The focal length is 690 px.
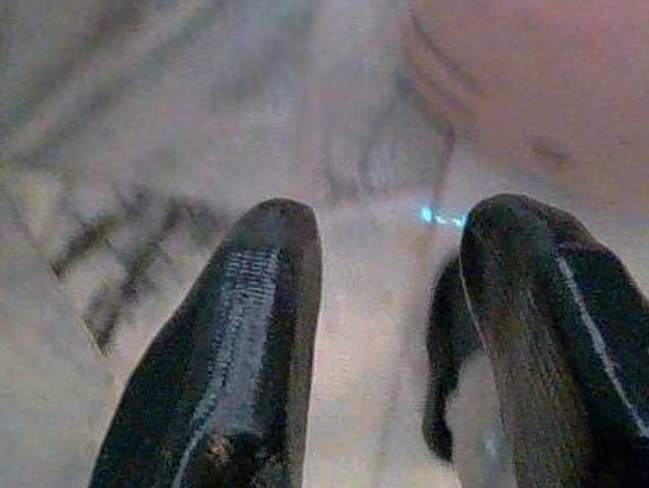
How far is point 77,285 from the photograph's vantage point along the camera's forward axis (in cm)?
66.8

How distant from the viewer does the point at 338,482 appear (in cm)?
66.3

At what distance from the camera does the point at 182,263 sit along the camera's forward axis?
0.658 meters

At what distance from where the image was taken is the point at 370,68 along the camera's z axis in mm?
633

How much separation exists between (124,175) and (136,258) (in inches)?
3.11

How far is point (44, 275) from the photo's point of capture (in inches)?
26.39

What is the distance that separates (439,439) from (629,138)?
1.130 feet

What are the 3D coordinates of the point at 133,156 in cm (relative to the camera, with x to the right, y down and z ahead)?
(-18.0, -8.3, 65.4)

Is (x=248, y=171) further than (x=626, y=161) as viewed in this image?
Yes

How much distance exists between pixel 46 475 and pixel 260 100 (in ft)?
1.346

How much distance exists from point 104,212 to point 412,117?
304 millimetres

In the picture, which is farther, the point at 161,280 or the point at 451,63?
the point at 161,280

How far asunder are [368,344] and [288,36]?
29.8cm

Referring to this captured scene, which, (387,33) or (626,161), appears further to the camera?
(387,33)

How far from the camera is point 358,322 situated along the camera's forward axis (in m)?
0.649

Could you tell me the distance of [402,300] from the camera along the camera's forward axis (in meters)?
0.645

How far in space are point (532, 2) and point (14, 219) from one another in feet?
1.727

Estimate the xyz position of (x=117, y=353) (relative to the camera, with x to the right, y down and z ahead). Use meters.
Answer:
(-0.194, 0.102, 0.670)

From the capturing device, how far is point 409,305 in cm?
64.5

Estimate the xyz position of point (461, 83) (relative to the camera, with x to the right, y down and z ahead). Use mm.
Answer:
(94, -109, 460)

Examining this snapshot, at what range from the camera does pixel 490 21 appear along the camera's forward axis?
380mm
